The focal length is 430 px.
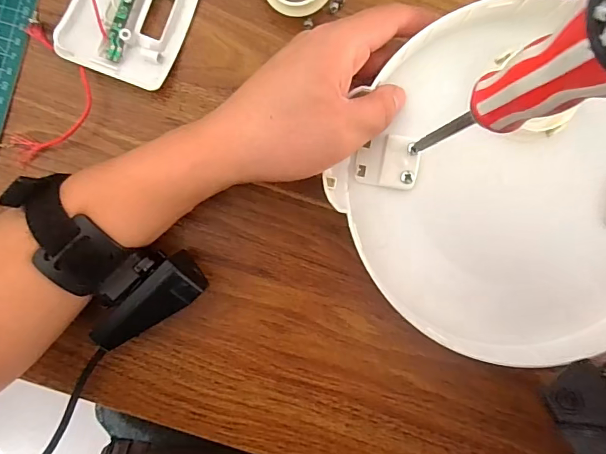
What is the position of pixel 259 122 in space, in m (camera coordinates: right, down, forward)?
(-0.022, -0.053, 0.217)

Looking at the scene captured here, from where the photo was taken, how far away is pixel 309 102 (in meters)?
0.212

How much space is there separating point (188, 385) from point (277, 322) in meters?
0.074

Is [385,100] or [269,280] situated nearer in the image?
[385,100]

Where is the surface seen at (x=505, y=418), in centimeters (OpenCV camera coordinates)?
(14.0, 13.2, 30.4)

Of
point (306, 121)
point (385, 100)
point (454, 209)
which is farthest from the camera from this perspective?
point (454, 209)

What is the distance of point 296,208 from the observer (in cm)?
29.1

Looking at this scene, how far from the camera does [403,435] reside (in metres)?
0.303

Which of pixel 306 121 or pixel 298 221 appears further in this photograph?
pixel 298 221

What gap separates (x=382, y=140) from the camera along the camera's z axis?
262 mm

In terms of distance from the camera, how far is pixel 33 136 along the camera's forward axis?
0.274m

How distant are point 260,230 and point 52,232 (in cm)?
12.4

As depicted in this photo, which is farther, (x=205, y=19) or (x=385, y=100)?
(x=205, y=19)

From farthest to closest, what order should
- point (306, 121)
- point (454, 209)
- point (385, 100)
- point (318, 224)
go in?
point (318, 224) → point (454, 209) → point (385, 100) → point (306, 121)

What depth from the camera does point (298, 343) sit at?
0.296 m

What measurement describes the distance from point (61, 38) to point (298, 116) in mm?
170

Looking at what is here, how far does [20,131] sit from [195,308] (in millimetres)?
164

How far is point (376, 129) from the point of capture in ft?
0.760

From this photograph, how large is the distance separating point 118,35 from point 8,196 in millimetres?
121

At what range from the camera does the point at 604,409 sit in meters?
0.206

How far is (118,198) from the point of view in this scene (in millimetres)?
215

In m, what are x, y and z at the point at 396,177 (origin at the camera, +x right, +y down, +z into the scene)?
(0.057, -0.030, 0.260)

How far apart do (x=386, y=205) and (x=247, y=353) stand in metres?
0.136
